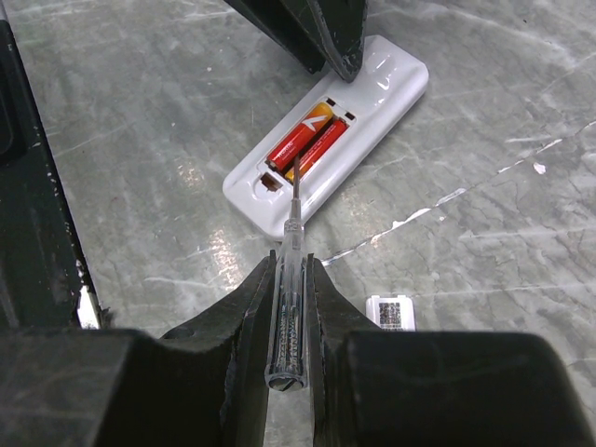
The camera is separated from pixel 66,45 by 0.260 m.
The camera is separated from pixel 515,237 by 0.192 m.
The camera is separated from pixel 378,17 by 0.236 m.
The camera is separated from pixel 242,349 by 0.070 m.
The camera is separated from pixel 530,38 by 0.220 m.
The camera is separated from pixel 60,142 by 0.240 m.
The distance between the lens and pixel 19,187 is 0.232 m.
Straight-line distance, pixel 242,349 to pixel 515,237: 0.174 m.
